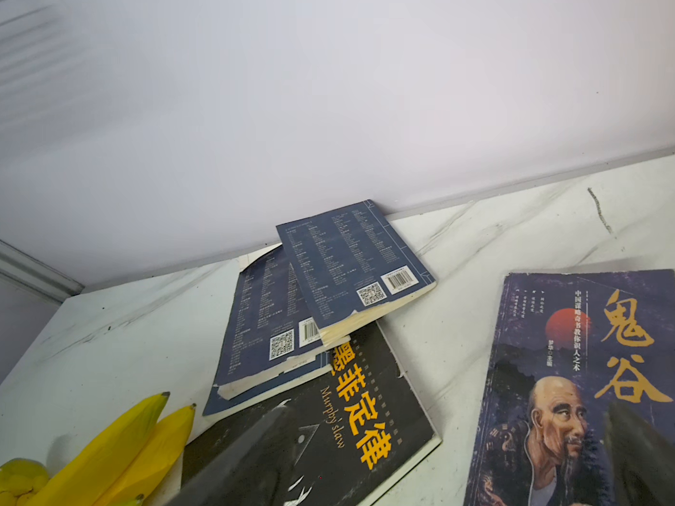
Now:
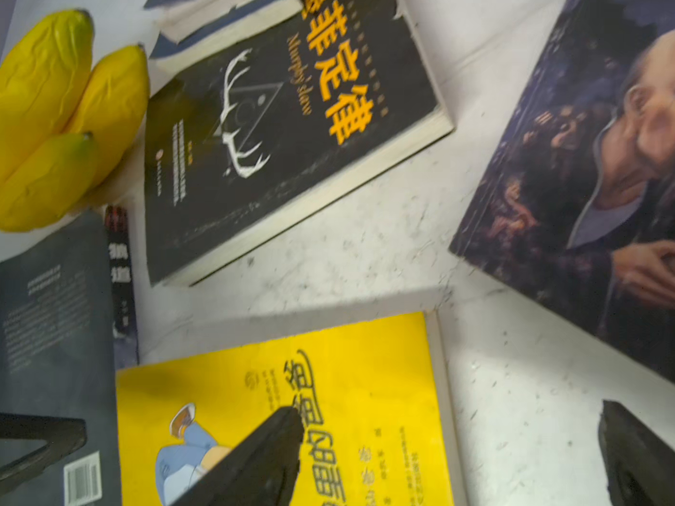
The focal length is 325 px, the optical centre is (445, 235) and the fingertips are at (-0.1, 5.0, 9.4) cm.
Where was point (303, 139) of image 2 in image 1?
[338, 467]
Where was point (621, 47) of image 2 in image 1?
[521, 388]
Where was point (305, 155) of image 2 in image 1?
[340, 481]
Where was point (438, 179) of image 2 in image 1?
[436, 481]
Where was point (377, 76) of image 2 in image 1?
[391, 415]
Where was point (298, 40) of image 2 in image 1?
[329, 391]
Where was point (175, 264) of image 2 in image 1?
out of view
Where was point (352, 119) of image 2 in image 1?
[377, 449]
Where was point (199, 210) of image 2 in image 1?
out of view
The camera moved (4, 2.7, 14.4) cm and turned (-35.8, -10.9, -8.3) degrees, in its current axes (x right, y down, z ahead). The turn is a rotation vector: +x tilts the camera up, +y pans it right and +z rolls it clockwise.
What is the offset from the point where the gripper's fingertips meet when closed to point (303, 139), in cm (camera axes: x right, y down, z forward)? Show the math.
Same point in image 1: (338, 467)
Lens distortion: small
Corrected for the turn = (338, 467) rotated by (35.8, 10.9, 8.3) degrees = (405, 220)
Shift in x = 405 − 303 = 102 px
Pixels from centre = 405 − 445 = -40 px
Depth = (focal length × move right − pixels from centre × move ahead) ÷ shift = (325 × 4 − (-40) × 14.4) ÷ 102 = (1300 − (-576)) ÷ 102 = 1876 ÷ 102 = 18.4 cm
Right of the camera ≈ -8.0 cm
Down from the camera ≈ -5.1 cm
From the fingertips = (right, down, depth) − fingertips = (-8.0, -5.1, 18.4) − (-0.1, 5.0, 9.4) = (-7.9, -10.1, 9.0) cm
Between the fingers? no
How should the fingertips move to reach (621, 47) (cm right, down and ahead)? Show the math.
Same point in image 1: (521, 388)
Lens distortion: small, but non-square pixels can throw off triangulation
Depth by eye ≈ 13.3 cm
Right of the camera ≈ 7.2 cm
Down from the camera ≈ -7.2 cm
From the fingertips = (right, down, depth) − fingertips = (7.2, -7.2, 13.3) − (-0.1, 5.0, 9.4) = (7.3, -12.2, 3.9) cm
Between the fingers? no
